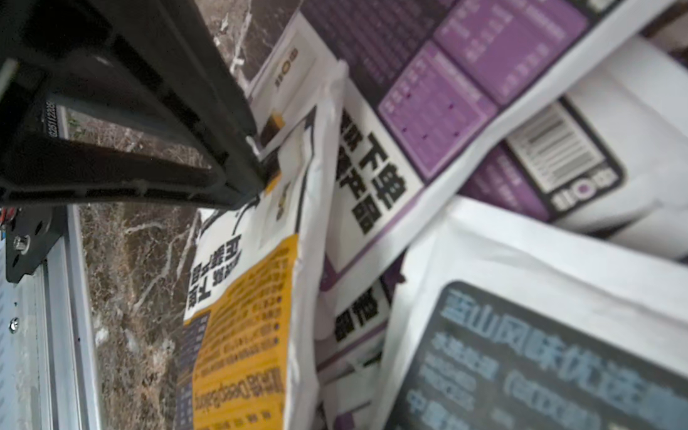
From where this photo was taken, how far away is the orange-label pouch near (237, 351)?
11.0 cm

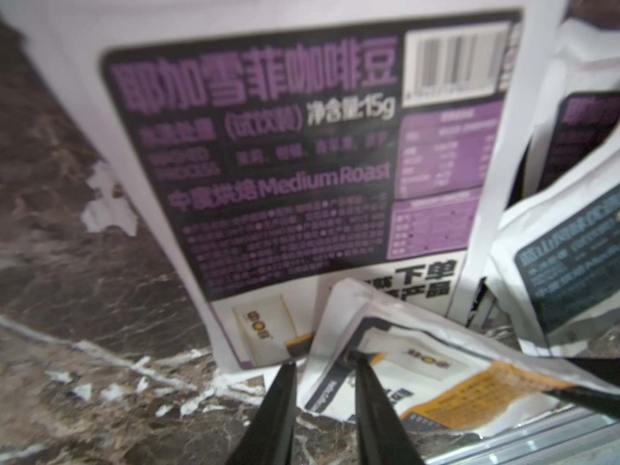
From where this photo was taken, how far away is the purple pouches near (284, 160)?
6.2 cm

